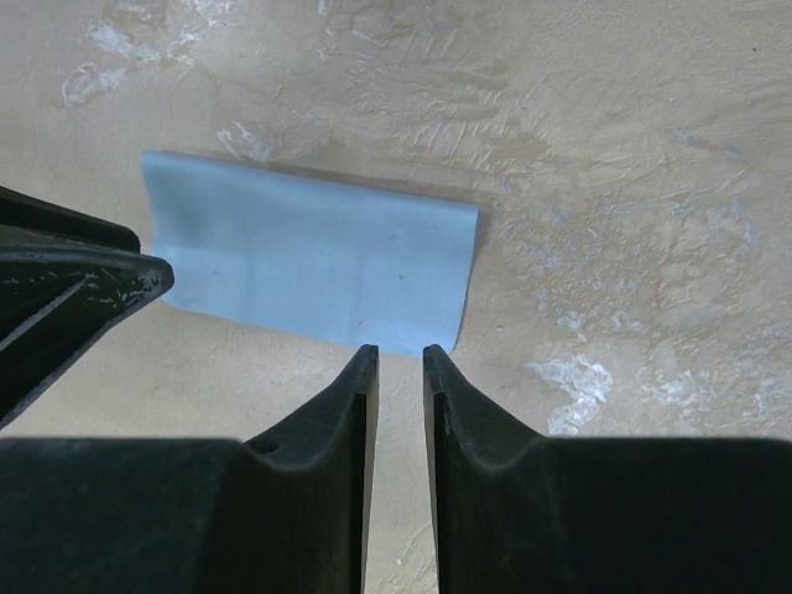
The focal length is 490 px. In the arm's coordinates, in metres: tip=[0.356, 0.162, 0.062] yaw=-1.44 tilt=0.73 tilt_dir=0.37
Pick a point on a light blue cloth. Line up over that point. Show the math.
Light blue cloth: at (339, 262)
Where the gripper would land: (425, 321)
Error right in the picture: about -0.034 m
Error up in the picture: about 0.023 m
Picture right, in the arm's axes = (cos(yaw), sin(yaw)) = (cos(-1.44), sin(-1.44)) = (0.130, -0.991)
Picture up, in the arm's axes = (-sin(yaw), cos(yaw)) = (0.991, 0.130)
Move = error right * picture right + error up * picture up = -0.034 * (0.130, -0.991) + 0.023 * (0.991, 0.130) = (0.018, 0.037) m
New position = tip + move = (0.356, 0.162) + (0.018, 0.037) = (0.374, 0.199) m
Length of the move = sqrt(0.018^2 + 0.037^2) = 0.041 m
Lined up already (within 0.02 m)? 0.041 >= 0.02, so no
